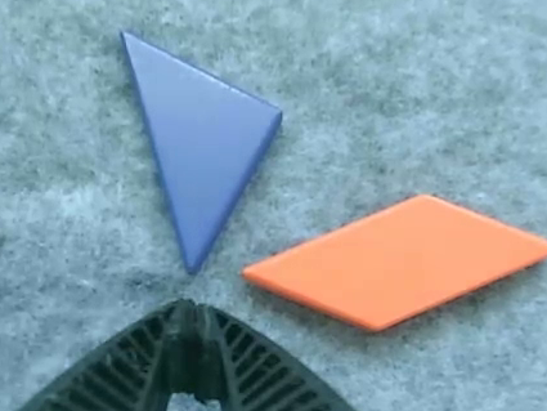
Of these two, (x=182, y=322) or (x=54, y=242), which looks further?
(x=54, y=242)

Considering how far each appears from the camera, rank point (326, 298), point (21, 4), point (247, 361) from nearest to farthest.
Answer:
point (247, 361)
point (326, 298)
point (21, 4)

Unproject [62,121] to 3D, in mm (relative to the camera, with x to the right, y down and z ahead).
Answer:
(-56, -22, 150)

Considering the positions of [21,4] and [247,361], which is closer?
[247,361]

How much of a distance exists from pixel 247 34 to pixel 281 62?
0.012 m

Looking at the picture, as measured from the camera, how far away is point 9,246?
0.142 meters

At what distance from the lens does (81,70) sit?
15.3cm

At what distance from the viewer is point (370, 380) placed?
0.139m

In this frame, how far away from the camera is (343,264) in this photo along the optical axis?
13.6cm

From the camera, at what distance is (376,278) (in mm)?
135

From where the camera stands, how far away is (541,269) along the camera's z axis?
0.147m

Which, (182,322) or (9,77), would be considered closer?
(182,322)

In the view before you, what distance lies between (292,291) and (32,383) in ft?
0.216

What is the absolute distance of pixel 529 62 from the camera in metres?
0.158

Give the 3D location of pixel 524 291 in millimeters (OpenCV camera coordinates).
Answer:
(61, 21, 145)

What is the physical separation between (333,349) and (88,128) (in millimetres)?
84

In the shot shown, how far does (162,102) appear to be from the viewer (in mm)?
144

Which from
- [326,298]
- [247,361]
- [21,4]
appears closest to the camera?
[247,361]

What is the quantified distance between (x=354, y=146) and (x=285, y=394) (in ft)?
0.238

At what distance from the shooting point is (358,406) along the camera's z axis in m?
0.138

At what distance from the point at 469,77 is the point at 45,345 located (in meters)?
0.127

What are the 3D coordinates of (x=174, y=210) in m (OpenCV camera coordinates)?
(-0.024, 0.001, 0.138)
